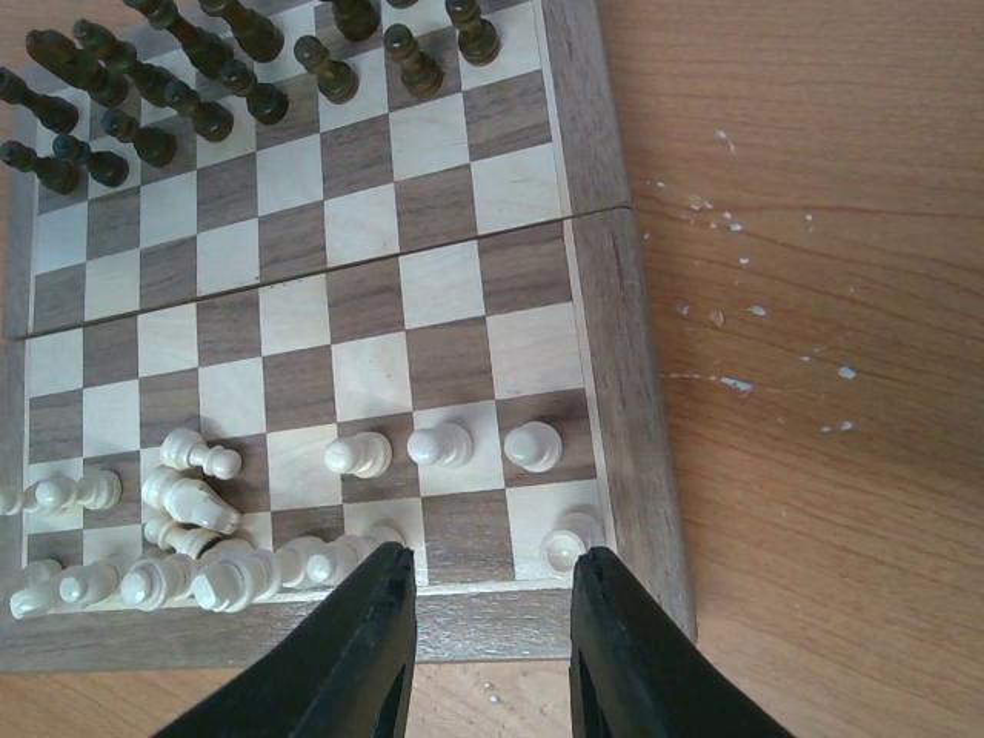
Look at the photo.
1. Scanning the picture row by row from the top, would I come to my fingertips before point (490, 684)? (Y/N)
Y
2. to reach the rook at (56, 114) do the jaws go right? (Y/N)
N
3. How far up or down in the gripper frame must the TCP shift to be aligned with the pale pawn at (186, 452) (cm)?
down by 5.9 cm
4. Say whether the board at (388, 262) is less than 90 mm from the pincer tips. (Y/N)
N
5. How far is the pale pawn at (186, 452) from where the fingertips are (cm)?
~17.3 cm
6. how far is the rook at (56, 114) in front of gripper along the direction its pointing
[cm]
~22.8 cm
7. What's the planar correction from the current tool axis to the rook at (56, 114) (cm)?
left by 20.8 cm; up by 4.8 cm
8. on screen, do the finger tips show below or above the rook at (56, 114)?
below
